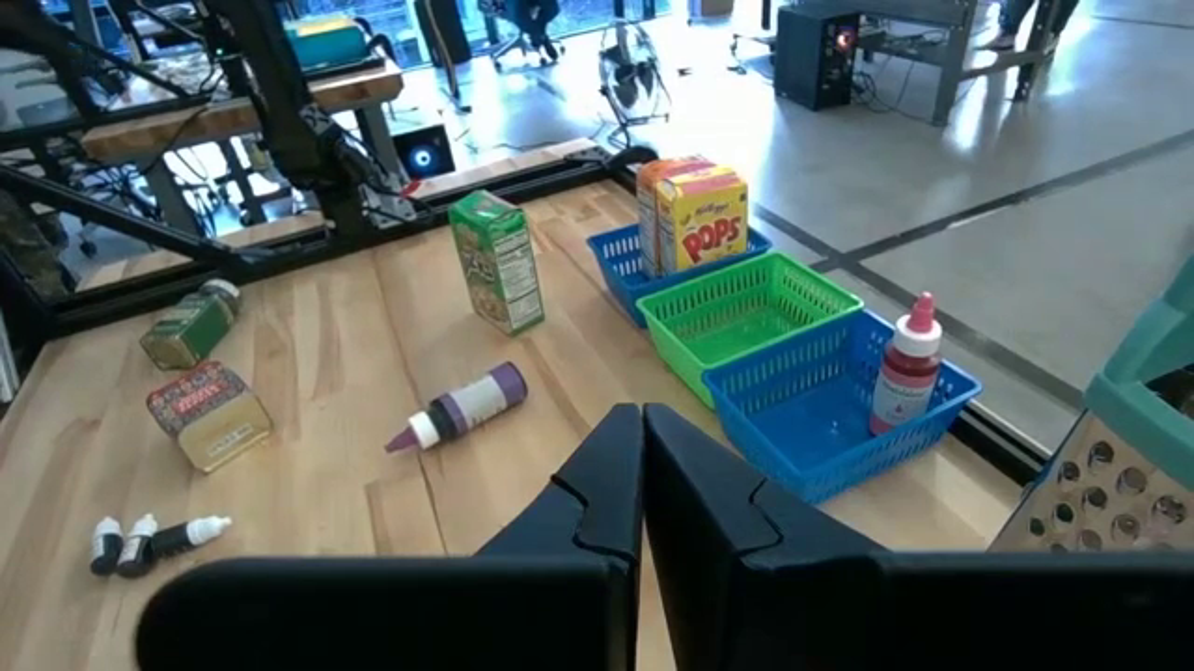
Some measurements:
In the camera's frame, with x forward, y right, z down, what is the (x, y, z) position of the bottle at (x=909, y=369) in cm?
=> 39.1, 20.4, 2.3
